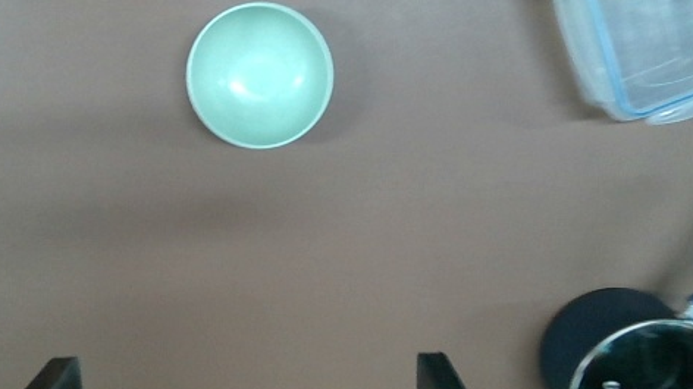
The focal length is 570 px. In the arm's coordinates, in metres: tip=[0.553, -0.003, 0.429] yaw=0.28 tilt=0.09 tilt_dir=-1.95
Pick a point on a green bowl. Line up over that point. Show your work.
Green bowl: at (259, 75)
Where the gripper would land: (299, 133)
Error right in the picture ≈ -0.040 m
Error up in the picture ≈ 0.060 m
Picture right, in the arm's axes = (cos(yaw), sin(yaw)) = (cos(0.28), sin(0.28)) = (0.961, 0.276)
Picture up, in the arm's axes = (-sin(yaw), cos(yaw)) = (-0.276, 0.961)
Move = error right · picture right + error up · picture up = -0.040 · (0.961, 0.276) + 0.060 · (-0.276, 0.961) = (-0.055, 0.047) m
New position = tip + move = (0.553, -0.003) + (-0.055, 0.047) = (0.498, 0.044) m
Length of the move = √((-0.055)² + 0.047²) = 0.072 m
Lined up before moving (within 0.02 m)? 0.072 ≥ 0.02, so no
